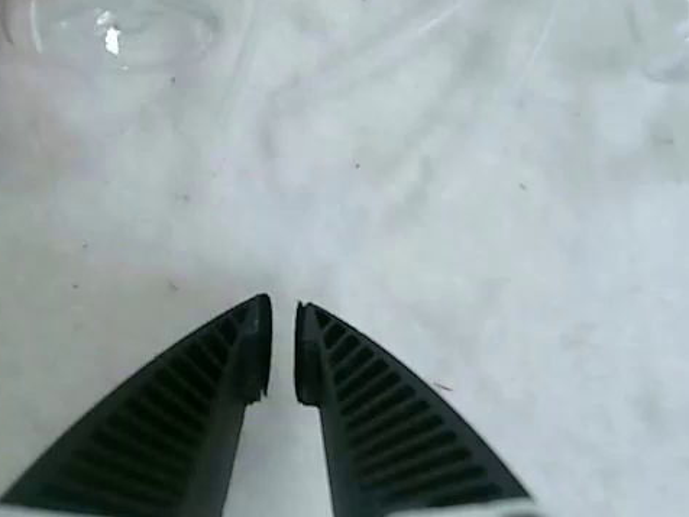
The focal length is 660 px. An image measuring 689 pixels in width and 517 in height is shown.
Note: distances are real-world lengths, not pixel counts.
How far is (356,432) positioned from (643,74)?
108 mm

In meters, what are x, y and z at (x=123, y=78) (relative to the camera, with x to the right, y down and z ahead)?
(-0.048, -0.039, 0.139)

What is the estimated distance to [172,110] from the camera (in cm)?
14.0

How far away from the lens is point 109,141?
0.139 meters

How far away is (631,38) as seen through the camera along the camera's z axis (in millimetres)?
151

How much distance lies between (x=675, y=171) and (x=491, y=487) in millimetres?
97

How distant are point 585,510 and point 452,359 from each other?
42mm

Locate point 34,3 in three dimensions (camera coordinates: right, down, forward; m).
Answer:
(-0.067, -0.055, 0.137)

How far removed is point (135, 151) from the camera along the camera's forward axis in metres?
0.139

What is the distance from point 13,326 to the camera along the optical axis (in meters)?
0.135

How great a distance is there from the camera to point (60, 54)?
0.138m

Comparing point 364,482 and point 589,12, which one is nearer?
point 364,482

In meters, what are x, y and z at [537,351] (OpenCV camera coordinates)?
(0.041, 0.020, 0.146)

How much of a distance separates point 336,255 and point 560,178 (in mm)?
52

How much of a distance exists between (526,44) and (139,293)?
100 millimetres

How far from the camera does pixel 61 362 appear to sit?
0.445 ft

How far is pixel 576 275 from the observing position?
14.8 cm

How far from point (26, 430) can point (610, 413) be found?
4.88 inches

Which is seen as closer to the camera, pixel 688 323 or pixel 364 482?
pixel 364 482

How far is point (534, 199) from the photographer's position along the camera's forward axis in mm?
148

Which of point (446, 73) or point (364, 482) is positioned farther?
point (446, 73)
